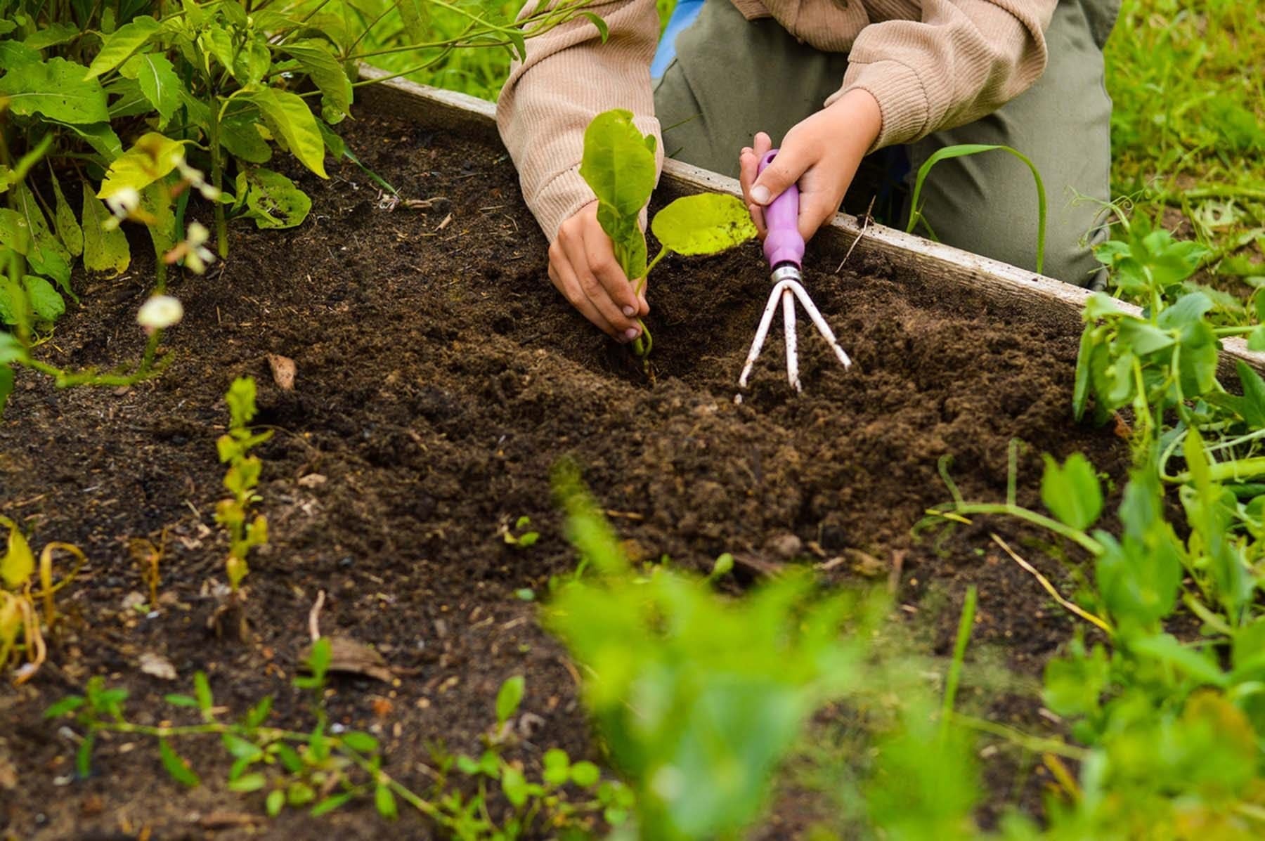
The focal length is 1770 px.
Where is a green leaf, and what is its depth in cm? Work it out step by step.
Pixel: (618, 162)
Edge pixels: (605, 112), (632, 216)
Size in the image = sqrt((632 - 605)^2 + (216 - 112)^2) = 107 px
Physical size: about 8.2 cm
Depth = focal length * physical size / size in the image = 1770 * 8.2 / 107 = 135.6 cm
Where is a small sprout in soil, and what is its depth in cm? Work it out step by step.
Pixel: (240, 491)
Edge pixels: (240, 635), (243, 377)
Size in the image = sqrt((243 - 240)^2 + (635 - 377)^2) = 258 px
Physical size: about 16.4 cm
Depth = focal length * physical size / size in the image = 1770 * 16.4 / 258 = 112.5 cm
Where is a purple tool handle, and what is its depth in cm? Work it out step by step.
Pixel: (782, 224)
Edge pixels: (773, 150), (787, 262)
Size in the image = sqrt((787 - 773)^2 + (262 - 150)^2) = 113 px
Physical size: about 9.3 cm
Depth = focal length * physical size / size in the image = 1770 * 9.3 / 113 = 145.7 cm
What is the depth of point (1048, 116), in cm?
180.7
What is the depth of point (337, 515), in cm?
122.5
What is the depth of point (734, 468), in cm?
123.6
